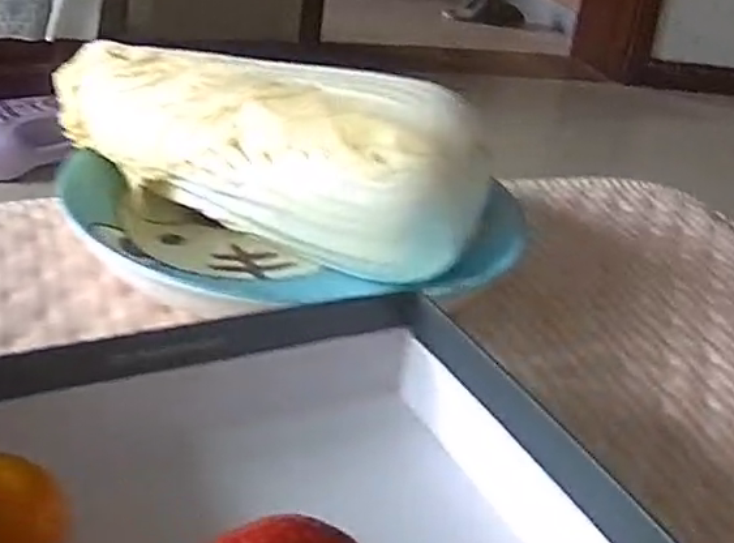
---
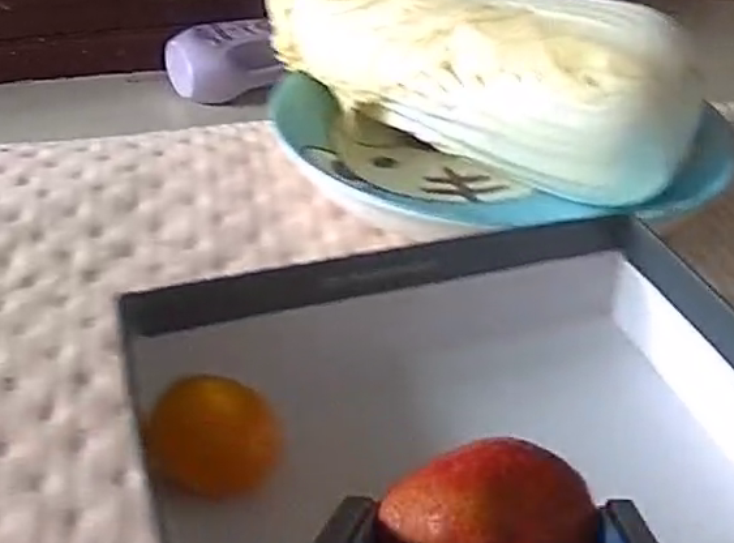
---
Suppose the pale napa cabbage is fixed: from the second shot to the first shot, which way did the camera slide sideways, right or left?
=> right
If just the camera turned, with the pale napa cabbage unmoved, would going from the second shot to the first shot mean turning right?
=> yes
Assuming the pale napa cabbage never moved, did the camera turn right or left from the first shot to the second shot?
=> left
